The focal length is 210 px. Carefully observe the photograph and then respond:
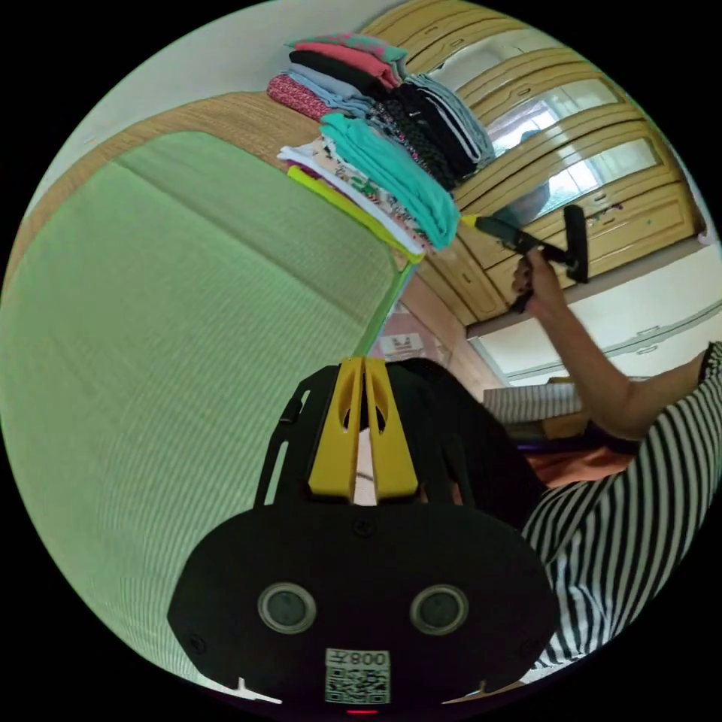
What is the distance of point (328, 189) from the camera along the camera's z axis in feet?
0.95
